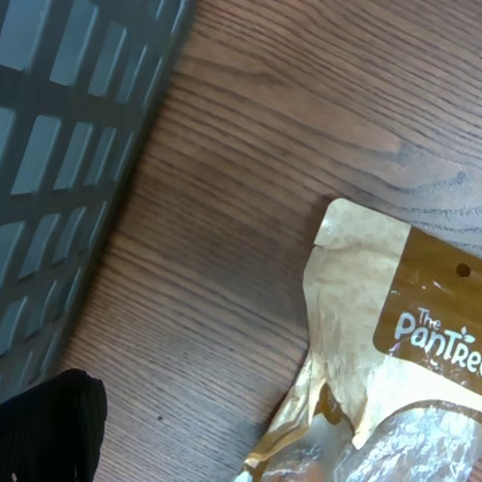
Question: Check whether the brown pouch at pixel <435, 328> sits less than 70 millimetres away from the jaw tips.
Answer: no

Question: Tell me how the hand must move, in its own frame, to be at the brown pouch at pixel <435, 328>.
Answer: right: 64 millimetres / down: 58 millimetres / forward: 99 millimetres

